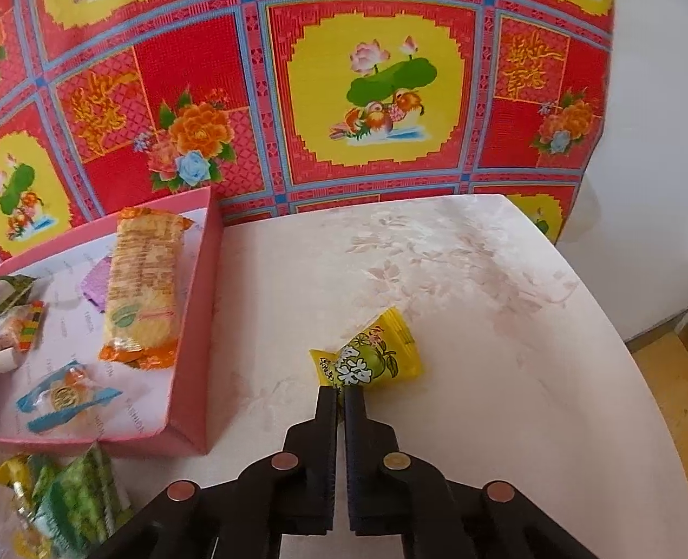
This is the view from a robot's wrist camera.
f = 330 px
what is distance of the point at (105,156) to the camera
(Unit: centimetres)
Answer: Approximately 17.6 cm.
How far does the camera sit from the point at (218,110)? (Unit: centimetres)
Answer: Approximately 18.0 cm.
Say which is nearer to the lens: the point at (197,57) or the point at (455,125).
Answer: The point at (197,57).
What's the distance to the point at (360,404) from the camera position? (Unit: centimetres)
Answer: Approximately 10.5 cm.
